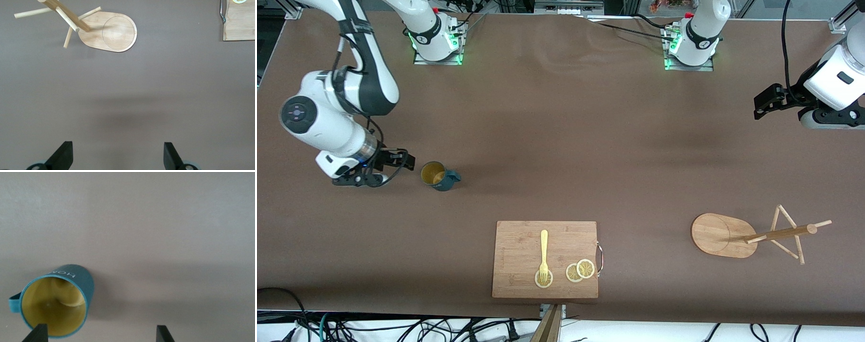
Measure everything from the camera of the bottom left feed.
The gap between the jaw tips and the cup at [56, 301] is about 177 mm.
